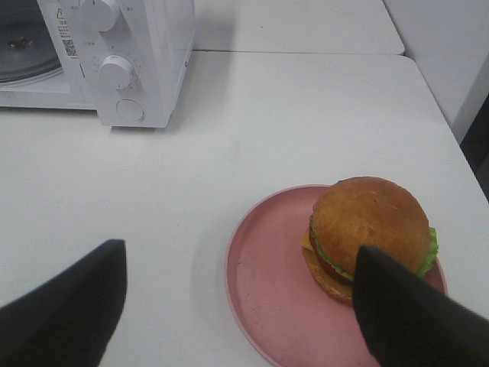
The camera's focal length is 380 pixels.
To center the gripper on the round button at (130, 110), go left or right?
left
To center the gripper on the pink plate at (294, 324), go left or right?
right
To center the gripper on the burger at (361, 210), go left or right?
right
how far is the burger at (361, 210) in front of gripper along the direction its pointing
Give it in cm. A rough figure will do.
18cm
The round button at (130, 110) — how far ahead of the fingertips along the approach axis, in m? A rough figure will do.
0.41m
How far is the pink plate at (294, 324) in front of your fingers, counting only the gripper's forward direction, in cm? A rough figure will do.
17cm
